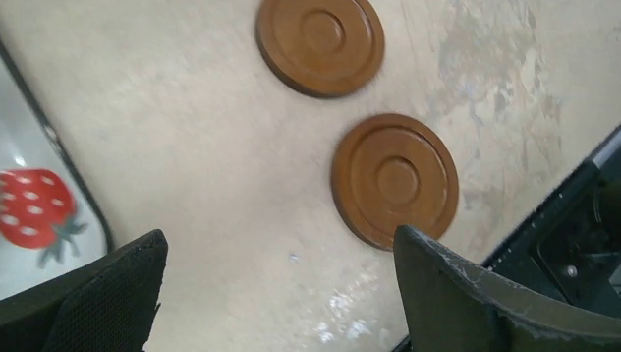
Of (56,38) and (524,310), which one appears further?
(56,38)

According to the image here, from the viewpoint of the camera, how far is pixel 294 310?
293 millimetres

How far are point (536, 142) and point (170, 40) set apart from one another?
33.8cm

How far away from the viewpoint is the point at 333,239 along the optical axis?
313 mm

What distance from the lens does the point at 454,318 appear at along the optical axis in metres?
0.093

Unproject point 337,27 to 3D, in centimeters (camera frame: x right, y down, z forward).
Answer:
(2.2, -12.3, 34.5)

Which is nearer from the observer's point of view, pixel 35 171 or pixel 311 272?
pixel 35 171

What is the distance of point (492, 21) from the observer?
417 millimetres

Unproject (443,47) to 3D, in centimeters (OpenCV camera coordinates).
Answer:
(12.3, -11.9, 38.8)

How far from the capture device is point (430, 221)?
1.093ft

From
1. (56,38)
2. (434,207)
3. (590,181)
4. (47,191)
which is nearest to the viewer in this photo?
(47,191)

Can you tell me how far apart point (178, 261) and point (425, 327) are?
0.200 metres

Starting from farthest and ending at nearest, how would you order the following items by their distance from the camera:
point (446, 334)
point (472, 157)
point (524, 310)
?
point (472, 157) > point (446, 334) > point (524, 310)

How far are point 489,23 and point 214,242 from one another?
0.338 metres

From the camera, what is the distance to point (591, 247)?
1.247ft

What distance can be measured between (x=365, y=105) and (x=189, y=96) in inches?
5.50

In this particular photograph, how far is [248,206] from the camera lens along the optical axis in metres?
0.297

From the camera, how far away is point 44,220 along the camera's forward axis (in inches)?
9.82

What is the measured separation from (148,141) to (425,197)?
8.35 inches

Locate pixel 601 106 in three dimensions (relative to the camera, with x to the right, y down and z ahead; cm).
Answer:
(30.7, -7.3, 44.3)

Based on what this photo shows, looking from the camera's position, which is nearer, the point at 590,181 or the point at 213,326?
the point at 213,326

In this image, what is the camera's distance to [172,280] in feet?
0.888

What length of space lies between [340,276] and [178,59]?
0.645 feet
